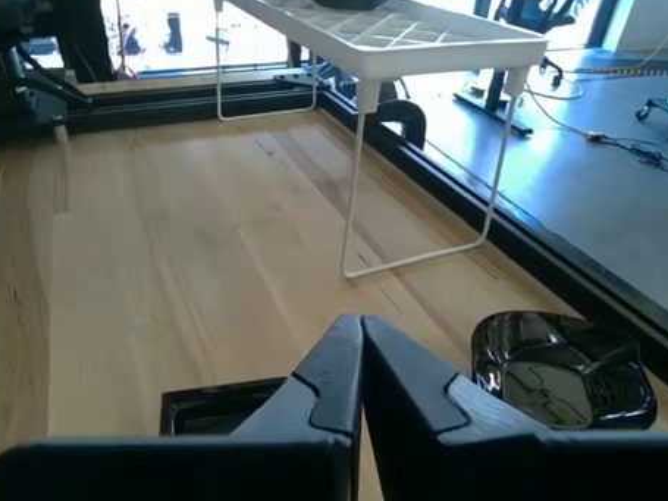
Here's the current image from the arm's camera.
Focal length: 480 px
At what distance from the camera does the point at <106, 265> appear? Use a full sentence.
Seen from the camera, the point at <106, 265> lies at a depth of 33.3 centimeters.
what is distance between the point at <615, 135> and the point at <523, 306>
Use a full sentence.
A string stretched from the point at <615, 135> to the point at <523, 306> would measure 336.8 centimeters.
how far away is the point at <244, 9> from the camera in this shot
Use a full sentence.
The camera depth at the point at <244, 9> is 38.5 centimeters.
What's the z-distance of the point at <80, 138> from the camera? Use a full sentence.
The distance between the lens and the point at <80, 138> is 50.6 centimeters.
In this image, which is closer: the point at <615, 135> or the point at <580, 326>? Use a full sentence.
Of the two, the point at <615, 135> and the point at <580, 326>, the one nearest the camera is the point at <580, 326>.
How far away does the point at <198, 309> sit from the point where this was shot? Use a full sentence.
Looking through the camera, the point at <198, 309> is about 30.2 centimeters away.
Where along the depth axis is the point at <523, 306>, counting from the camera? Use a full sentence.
Seen from the camera, the point at <523, 306> lies at a depth of 32.6 centimeters.
